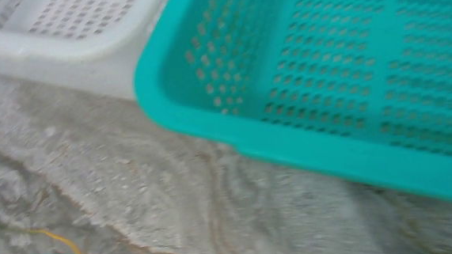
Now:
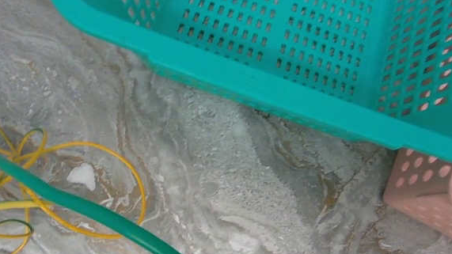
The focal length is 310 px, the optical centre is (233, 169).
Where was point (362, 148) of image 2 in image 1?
out of view
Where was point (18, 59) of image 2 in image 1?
[120, 160]
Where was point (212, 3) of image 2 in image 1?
[299, 77]
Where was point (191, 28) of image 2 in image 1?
[280, 105]
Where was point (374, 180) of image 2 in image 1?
out of view
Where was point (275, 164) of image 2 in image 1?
[401, 252]
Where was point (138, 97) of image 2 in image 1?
[229, 184]
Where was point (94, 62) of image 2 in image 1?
[186, 154]
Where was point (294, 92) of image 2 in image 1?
[431, 166]
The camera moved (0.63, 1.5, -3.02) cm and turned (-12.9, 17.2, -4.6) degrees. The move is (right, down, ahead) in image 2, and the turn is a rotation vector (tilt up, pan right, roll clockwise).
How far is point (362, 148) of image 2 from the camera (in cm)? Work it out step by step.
In image 1: out of view, so can't triangulate
Estimated depth: about 27.6 cm
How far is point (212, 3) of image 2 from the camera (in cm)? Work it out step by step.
In image 1: (299, 77)
Lens distortion: small
Without the rotation = (299, 77) rotated by (12.9, -17.2, 4.6) degrees = (217, -1)
Shift in x = 217 - 212 = 5 px, too small to triangulate
Estimated depth: about 27.4 cm
